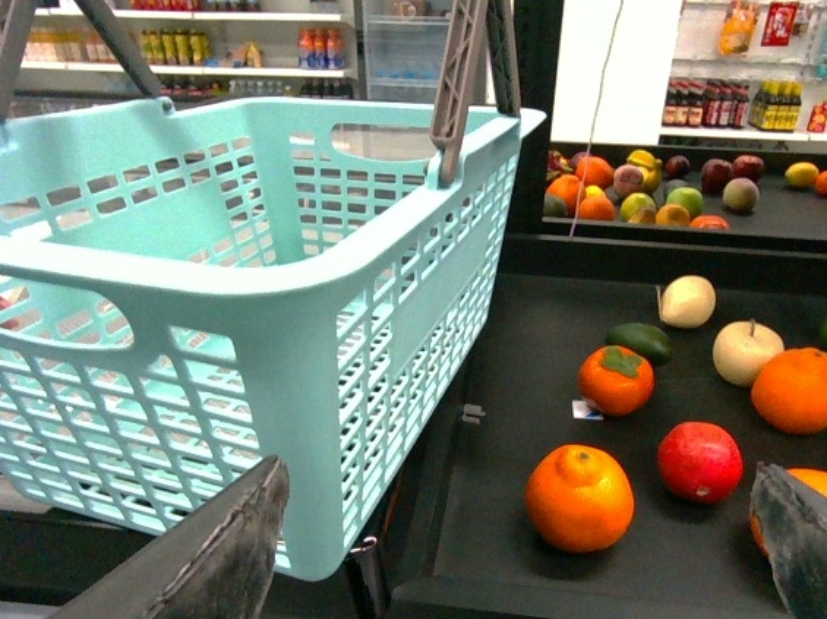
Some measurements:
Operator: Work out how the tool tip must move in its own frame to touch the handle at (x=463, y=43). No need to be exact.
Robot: 0.01 metres left, 0.06 metres up, 0.21 metres forward
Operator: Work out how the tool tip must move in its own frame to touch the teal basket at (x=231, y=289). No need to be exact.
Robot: 0.08 metres left, 0.00 metres up, 0.08 metres forward
